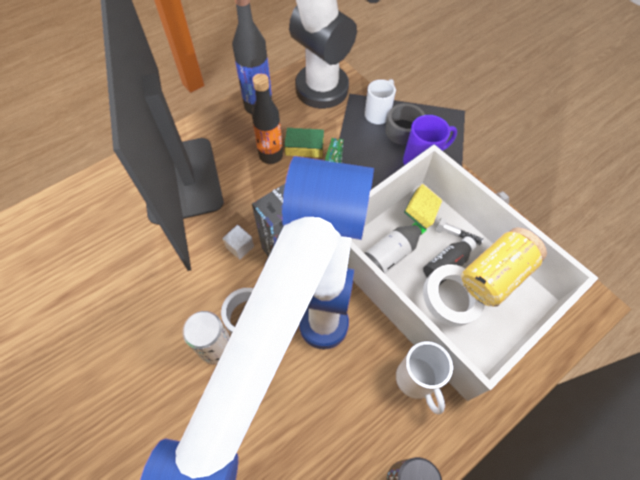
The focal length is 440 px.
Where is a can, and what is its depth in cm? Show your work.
Position in the image: (206, 336)
Edge pixels: (193, 350), (221, 322)
Apparent size = √((221 - 193)² + (350 - 322)²) = 40 px
Actual size ≈ 6.3 cm
Distance = focal length × actual size / apparent size = 440 × 6.3 / 40 = 69.3 cm
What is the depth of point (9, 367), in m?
0.827
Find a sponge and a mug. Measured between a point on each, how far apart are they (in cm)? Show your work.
Sponge: pixel (304, 142), depth ≈ 104.7 cm
Mug: pixel (428, 133), depth ≈ 103.4 cm
Offset across the image ≈ 29.2 cm
Depth offset = 104.7 - 103.4 = 1.3 cm
Straight-line distance = √(offset across the image² + depth offset²) = √(29.2² + 1.3²) = 29.2 cm
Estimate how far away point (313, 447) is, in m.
0.767
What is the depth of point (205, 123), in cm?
112.0
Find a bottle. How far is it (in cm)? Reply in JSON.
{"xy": [451, 256], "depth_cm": 88.6}
